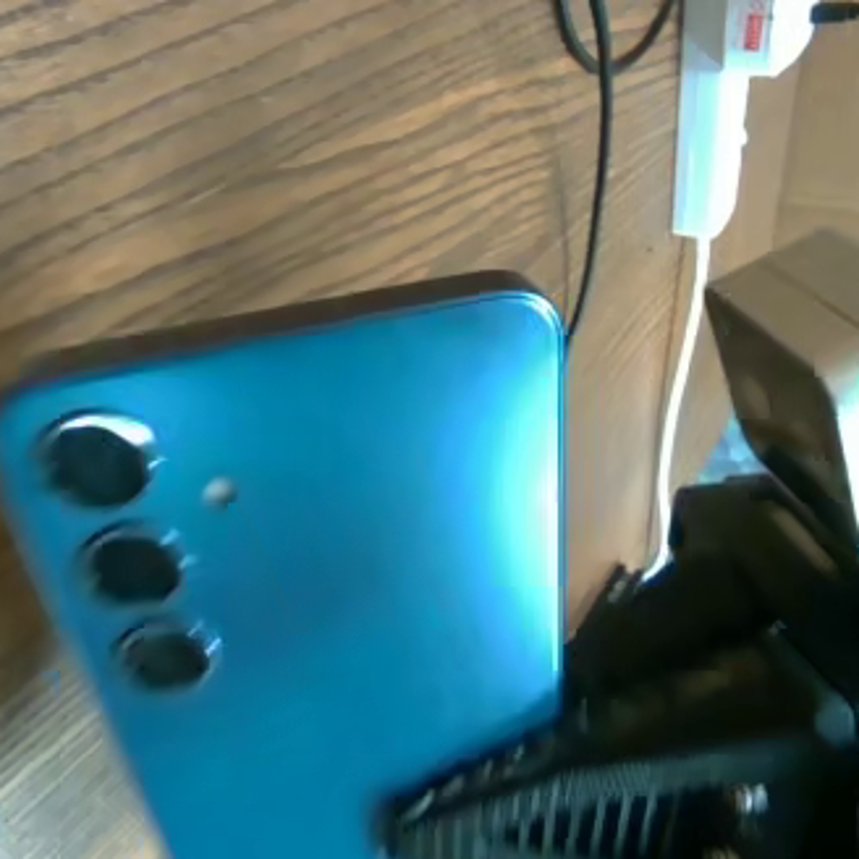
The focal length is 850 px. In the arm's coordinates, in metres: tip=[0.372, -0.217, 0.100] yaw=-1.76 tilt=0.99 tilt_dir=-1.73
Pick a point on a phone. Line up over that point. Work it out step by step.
Phone: at (276, 472)
Where the gripper would land: (108, 634)
Error right in the picture ≈ 0.017 m
Error up in the picture ≈ 0.024 m
Picture right, in the arm's axes = (cos(yaw), sin(yaw)) = (cos(-1.76), sin(-1.76)) = (-0.188, -0.982)
Picture up, in the arm's axes = (-sin(yaw), cos(yaw)) = (0.982, -0.188)
Move = error right × picture right + error up × picture up = 0.017 × (-0.188, -0.982) + 0.024 × (0.982, -0.188) = (0.020, -0.021) m
Goal = tip + move = (0.372, -0.217) + (0.020, -0.021) = (0.392, -0.238) m
Distance to move = √(0.020² + (-0.021)²) = 0.029 m
Lined up to begin with (within 0.02 m)? 0.029 ≥ 0.02, so no
